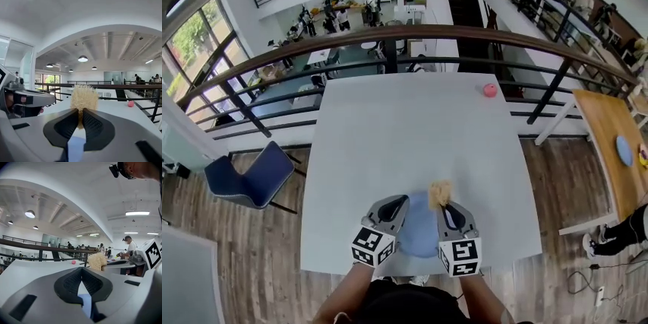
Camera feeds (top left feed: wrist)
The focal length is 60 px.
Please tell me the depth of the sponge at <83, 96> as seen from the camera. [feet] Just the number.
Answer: 0.4
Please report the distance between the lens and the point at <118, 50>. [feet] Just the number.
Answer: 12.8
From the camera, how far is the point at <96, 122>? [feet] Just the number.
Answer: 0.2
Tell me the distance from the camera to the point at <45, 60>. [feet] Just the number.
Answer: 15.5
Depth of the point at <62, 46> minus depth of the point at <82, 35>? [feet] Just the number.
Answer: 7.5
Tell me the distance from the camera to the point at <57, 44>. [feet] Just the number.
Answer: 4.6
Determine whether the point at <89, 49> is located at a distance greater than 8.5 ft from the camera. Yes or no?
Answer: Yes.
